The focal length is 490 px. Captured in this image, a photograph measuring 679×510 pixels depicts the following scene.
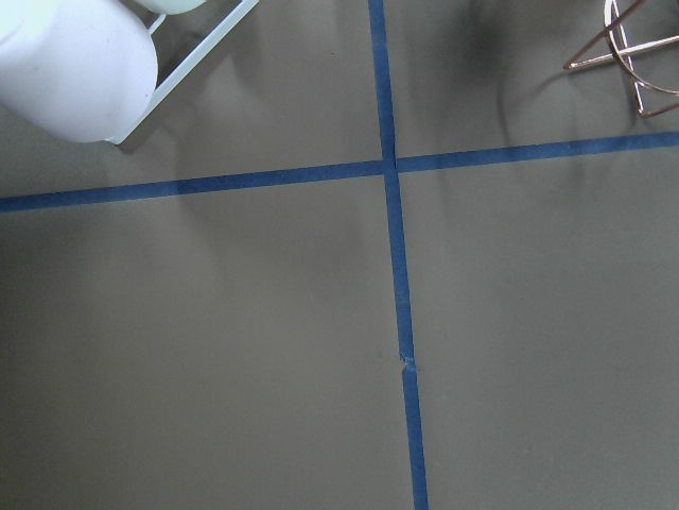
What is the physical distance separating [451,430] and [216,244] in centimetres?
20.6

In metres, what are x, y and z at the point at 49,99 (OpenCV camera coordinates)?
(-0.121, -0.066, 0.204)

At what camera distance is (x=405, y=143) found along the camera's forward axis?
332 millimetres

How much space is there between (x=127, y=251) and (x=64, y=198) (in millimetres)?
57

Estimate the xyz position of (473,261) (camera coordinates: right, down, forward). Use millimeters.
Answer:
(91, 3, 335)

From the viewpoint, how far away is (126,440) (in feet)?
1.138

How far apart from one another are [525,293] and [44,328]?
1.096 feet

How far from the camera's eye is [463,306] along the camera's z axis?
0.337 m

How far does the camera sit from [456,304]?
337 mm

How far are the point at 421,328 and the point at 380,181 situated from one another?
10.5cm

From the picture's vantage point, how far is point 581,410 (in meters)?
0.339

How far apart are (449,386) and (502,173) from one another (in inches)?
5.86

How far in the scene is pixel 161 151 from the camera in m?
0.336

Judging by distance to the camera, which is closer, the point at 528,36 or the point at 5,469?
the point at 528,36

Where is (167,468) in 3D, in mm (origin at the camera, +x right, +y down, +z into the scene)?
(-122, 148, 347)

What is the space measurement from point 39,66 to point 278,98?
0.167 meters

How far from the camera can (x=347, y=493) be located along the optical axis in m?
0.345

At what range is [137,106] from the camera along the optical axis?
0.246m

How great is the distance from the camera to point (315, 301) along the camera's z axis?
339 mm
